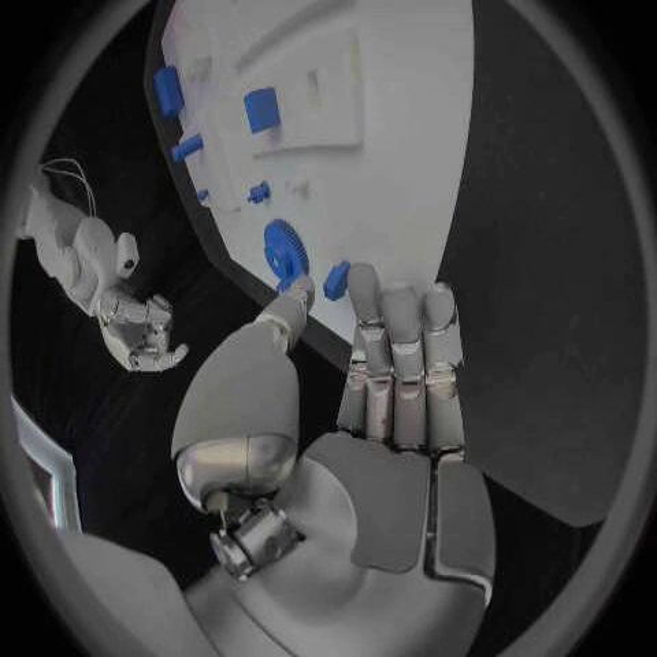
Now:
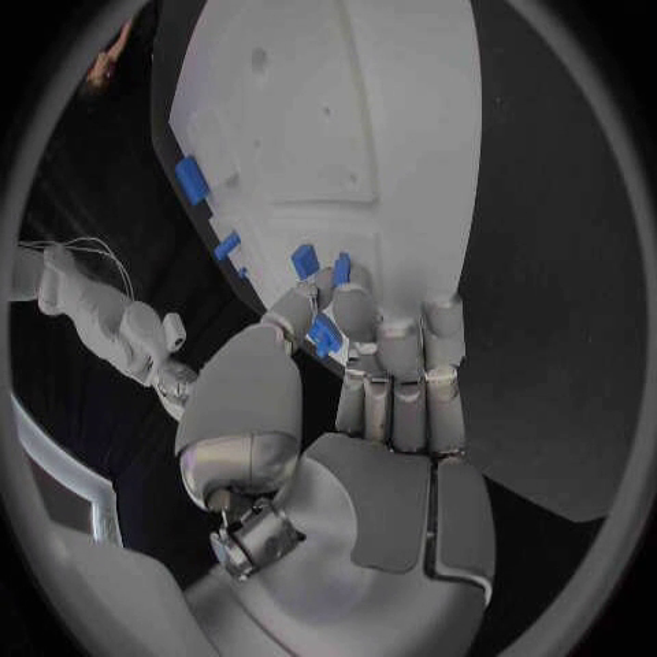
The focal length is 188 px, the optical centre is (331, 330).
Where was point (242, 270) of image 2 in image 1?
[203, 193]
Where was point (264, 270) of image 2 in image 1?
[225, 184]
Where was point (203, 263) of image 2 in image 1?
[178, 226]
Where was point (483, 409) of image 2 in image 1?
[495, 356]
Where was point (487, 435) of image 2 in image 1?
[491, 406]
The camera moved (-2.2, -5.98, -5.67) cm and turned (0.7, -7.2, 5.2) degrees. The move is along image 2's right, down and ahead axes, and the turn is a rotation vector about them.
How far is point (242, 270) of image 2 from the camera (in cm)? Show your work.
In image 1: (203, 193)
Lens distortion: too large to triangulate
Estimated depth ≈ 28.5 cm
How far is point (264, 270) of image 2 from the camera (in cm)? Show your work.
In image 1: (225, 184)
Lens distortion: too large to triangulate
Estimated depth ≈ 25.5 cm
